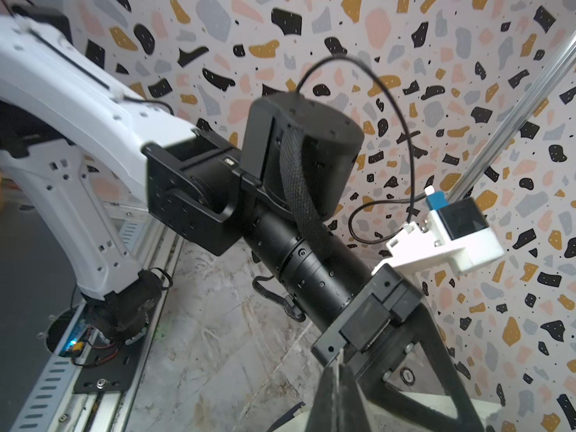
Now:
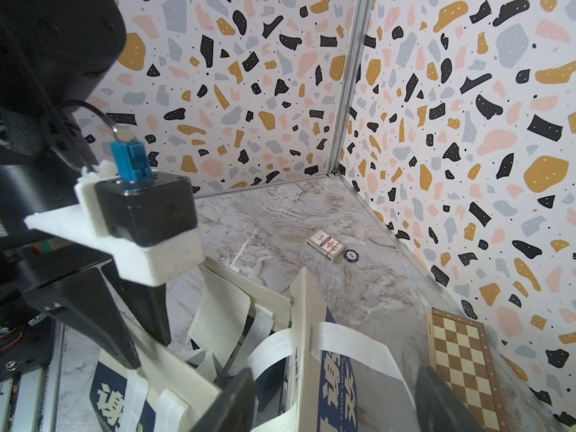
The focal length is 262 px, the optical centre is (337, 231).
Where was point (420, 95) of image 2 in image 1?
[533, 253]
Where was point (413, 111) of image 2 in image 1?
[519, 262]
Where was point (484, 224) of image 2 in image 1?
[573, 427]
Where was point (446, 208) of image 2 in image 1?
[527, 378]
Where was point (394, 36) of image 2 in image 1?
[522, 184]
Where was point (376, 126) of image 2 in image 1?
hidden
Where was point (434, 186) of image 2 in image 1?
[520, 347]
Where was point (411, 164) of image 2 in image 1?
[498, 309]
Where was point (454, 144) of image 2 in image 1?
[559, 323]
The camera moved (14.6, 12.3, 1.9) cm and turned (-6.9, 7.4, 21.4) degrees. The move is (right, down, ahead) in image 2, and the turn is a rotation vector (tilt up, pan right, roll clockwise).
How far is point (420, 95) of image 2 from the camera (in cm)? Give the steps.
Same point in image 1: (533, 253)
Lens distortion: small, but non-square pixels can throw off triangulation
Depth by eye ~ 62.5 cm
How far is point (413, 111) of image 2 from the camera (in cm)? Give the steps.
Same point in image 1: (519, 262)
Lens distortion: small, but non-square pixels can throw off triangulation
Depth by eye ~ 65.3 cm
